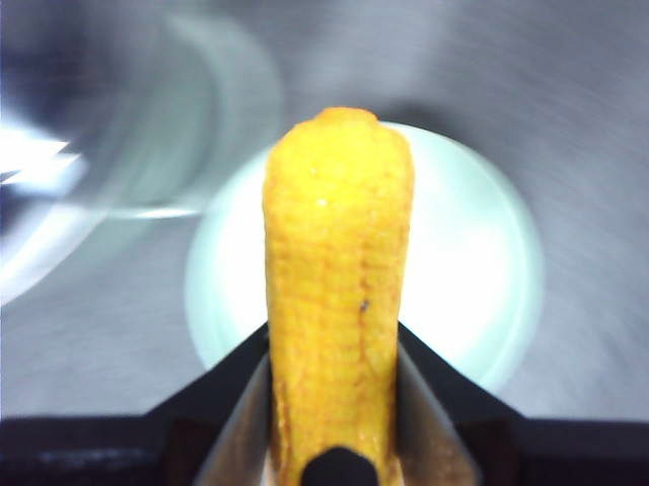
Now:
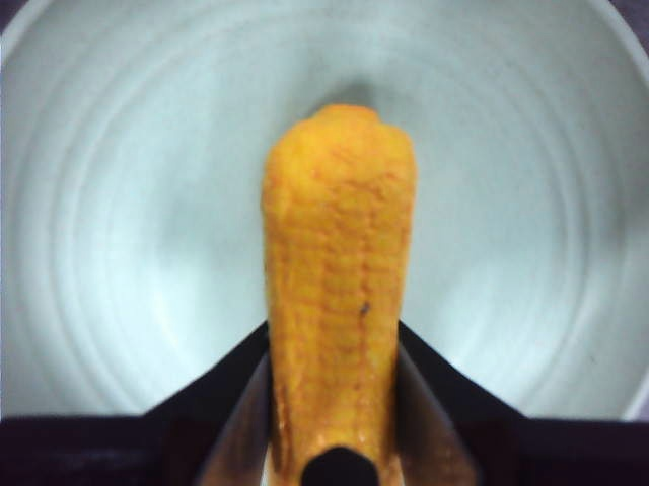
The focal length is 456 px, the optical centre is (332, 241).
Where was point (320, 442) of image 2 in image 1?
moved
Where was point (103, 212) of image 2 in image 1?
hidden
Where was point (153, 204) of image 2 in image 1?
hidden
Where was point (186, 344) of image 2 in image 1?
hidden
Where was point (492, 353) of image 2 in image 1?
[450, 333]
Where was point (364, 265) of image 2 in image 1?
moved
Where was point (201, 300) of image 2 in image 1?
hidden
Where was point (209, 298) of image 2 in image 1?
hidden
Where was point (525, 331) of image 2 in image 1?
[468, 323]
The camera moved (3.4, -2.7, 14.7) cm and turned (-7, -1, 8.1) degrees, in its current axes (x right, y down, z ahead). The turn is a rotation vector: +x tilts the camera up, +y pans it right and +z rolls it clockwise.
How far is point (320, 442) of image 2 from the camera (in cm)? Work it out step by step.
Same point in image 1: it moved, so can't triangulate
Depth by eye ≈ 9.4 cm
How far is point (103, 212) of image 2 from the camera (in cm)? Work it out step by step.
Same point in image 1: hidden, so can't triangulate
Depth by eye ≈ 13.2 cm
